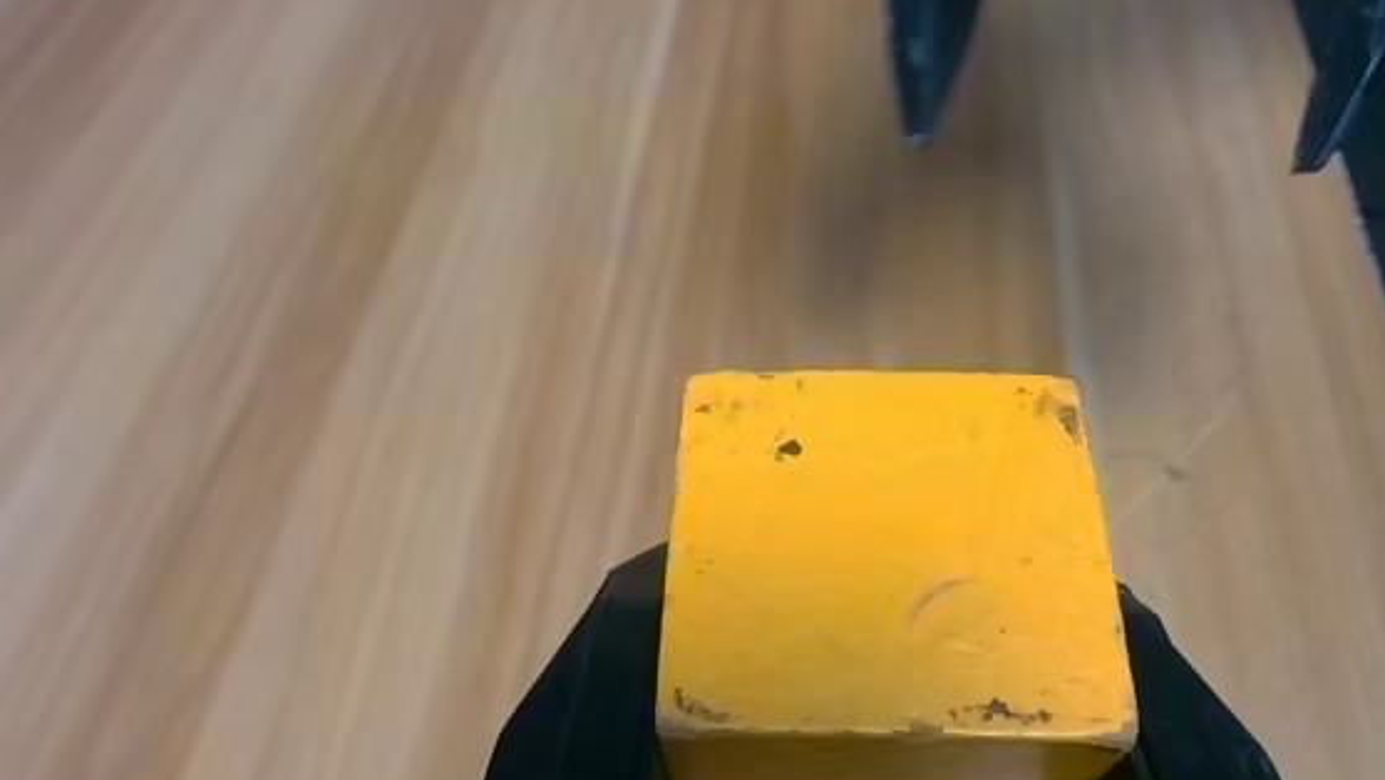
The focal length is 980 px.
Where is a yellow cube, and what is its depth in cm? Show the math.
Pixel: (884, 594)
Opposite edges: (663, 611), (1118, 611)
Size in the image = 1118 − 663 = 455 px
Actual size ≈ 4.1 cm
Depth = focal length × actual size / size in the image = 980 × 4.1 / 455 = 8.8 cm
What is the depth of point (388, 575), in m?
0.26
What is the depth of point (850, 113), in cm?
34.8
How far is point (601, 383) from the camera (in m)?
0.29
